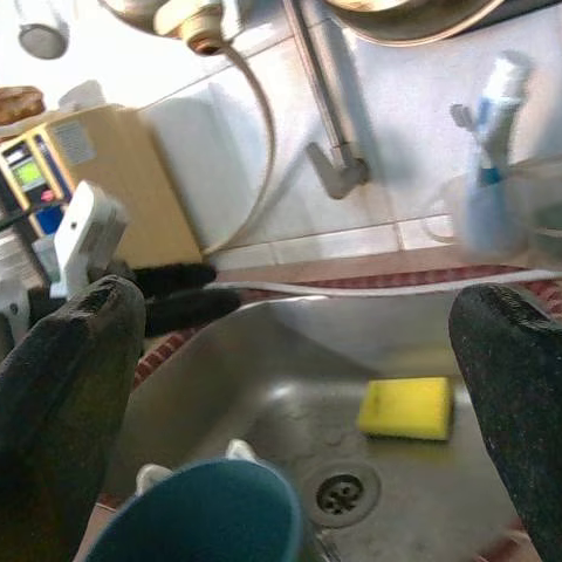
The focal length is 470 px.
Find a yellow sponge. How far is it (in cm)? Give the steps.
Pixel: (399, 406)
Edge pixels: (362, 408), (451, 408)
Size in pixels = 451 - 362 = 89 px
Physical size ≈ 9.8 cm
Depth = focal length × physical size / size in pixels = 470 × 9.8 / 89 = 51.8 cm
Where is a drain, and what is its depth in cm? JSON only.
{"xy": [340, 491], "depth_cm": 49.9}
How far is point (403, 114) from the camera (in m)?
0.513
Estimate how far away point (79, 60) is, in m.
0.731
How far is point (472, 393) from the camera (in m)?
0.093
